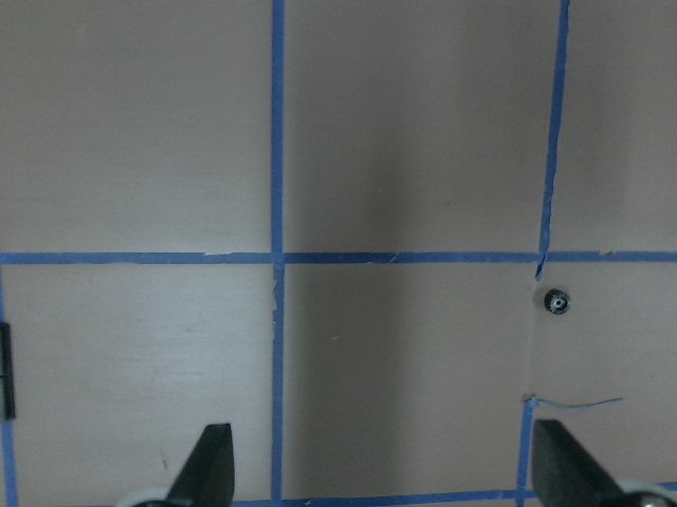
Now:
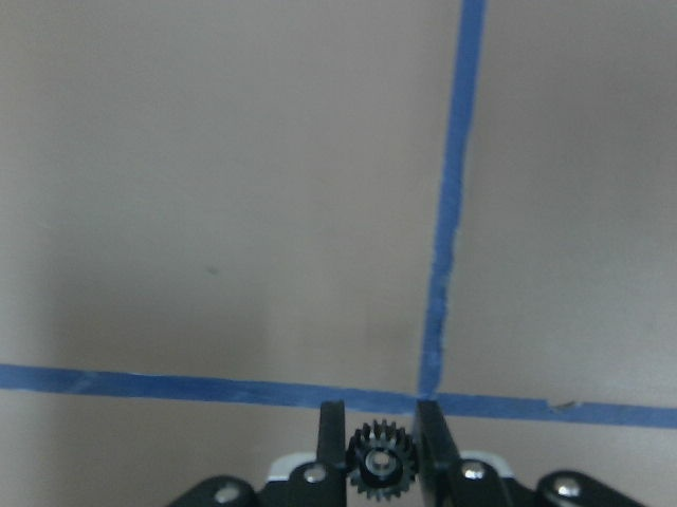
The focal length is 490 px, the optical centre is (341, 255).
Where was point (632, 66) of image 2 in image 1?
[631, 90]
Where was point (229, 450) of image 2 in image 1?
[457, 285]
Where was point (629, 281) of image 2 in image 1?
[636, 192]
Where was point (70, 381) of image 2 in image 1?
[389, 258]
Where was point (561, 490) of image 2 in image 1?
on the gripper
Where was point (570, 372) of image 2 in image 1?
[610, 238]
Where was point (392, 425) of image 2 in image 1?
on the gripper
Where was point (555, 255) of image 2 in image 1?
[600, 183]
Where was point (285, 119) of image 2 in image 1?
[476, 134]
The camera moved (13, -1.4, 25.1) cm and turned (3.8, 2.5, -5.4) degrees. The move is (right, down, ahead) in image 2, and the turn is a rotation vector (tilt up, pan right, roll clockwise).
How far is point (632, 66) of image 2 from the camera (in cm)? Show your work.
Match in image 1: (631, 90)
Lens distortion: small
Without the rotation = (631, 90) rotated by (-3.8, -2.5, 5.4) degrees = (610, 155)
Disparity in y = 155 - 66 = 89 px
Pixels from centre = 155 - 255 = -100 px
Depth = (focal length · move down - pixels from centre · move ahead) / disparity = (490 · (-1.4) - (-100) · 25.1) / 89 = (-686 - (-2510)) / 89 = 1824 / 89 = 20.5 cm
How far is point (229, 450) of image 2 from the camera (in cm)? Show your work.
Match in image 1: (457, 285)
Lens distortion: small
Without the rotation = (457, 285) rotated by (-3.8, -2.5, 5.4) degrees = (431, 327)
Disparity in x = 431 - 229 = 202 px
Pixels from centre = 431 - 341 = 90 px
Depth = (focal length · move right - pixels from centre · move ahead) / disparity = (490 · 13 - 90 · 25.1) / 202 = (6370 - 2259) / 202 = 4111 / 202 = 20.4 cm
